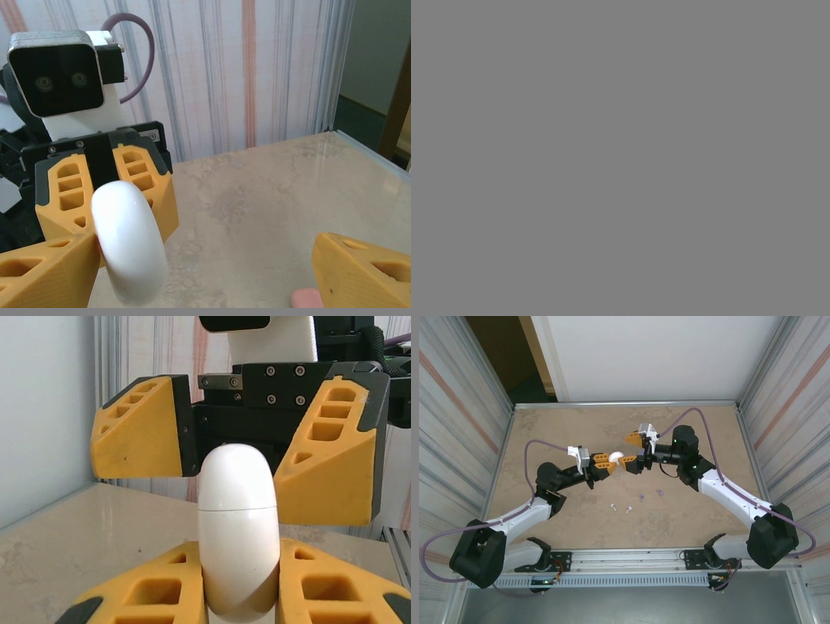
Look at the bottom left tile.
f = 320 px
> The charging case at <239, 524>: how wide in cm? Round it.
2 cm.
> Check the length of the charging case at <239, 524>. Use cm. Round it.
4 cm.
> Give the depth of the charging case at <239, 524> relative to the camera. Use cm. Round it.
7 cm.
